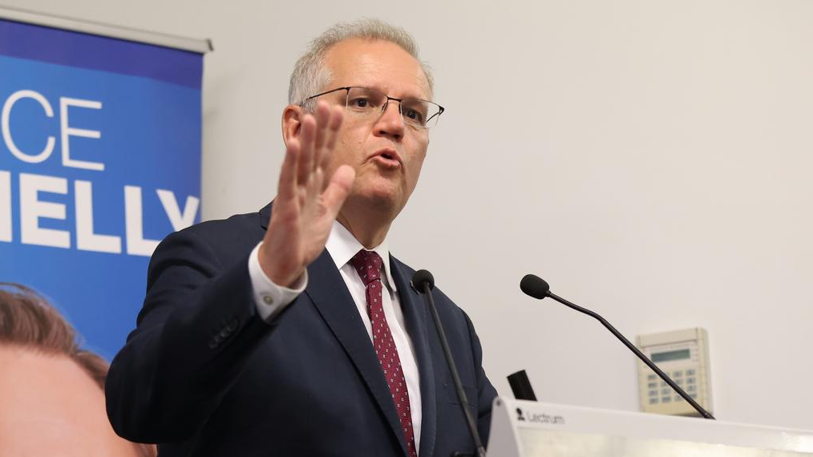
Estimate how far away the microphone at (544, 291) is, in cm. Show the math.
Edges: (520, 281), (715, 418)
True size across the view ≈ 36.6 cm
Apparent size = √((715 − 520)² + (418 − 281)²) = 238 px
Focal length ≈ 2920 px
Depth = focal length × true size / apparent size = 2920 × 36.6 / 238 = 449.0 cm
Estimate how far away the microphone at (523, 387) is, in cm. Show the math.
Edges: (520, 369), (533, 401)
True size across the view ≈ 5.1 cm
Apparent size = √((533 − 520)² + (401 − 369)²) = 35 px
Depth = focal length × true size / apparent size = 2920 × 5.1 / 35 = 425.5 cm
